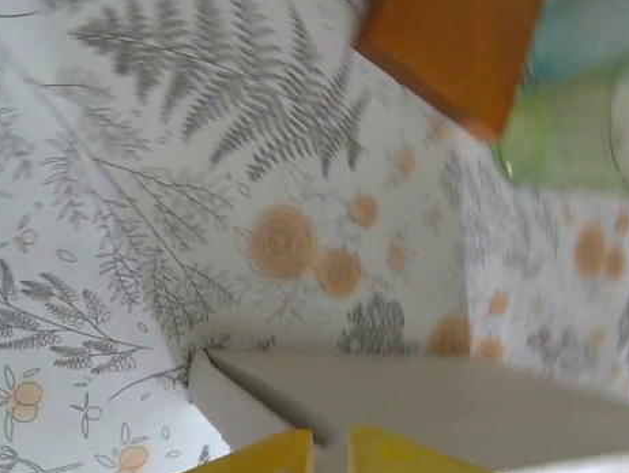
What's the distance between the spot at (490,211) and the spot at (86,367) (centimeters)? Roughly is fine. Spell it out.
twenty-eight centimetres
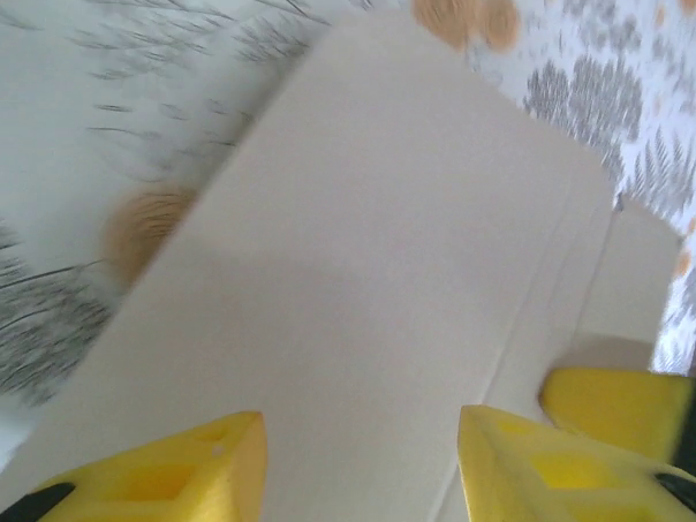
What's the distance between the spot at (169,44) and the spot at (617,292) (centimeters)? Roughly is fine. Spell it out.
eighteen centimetres
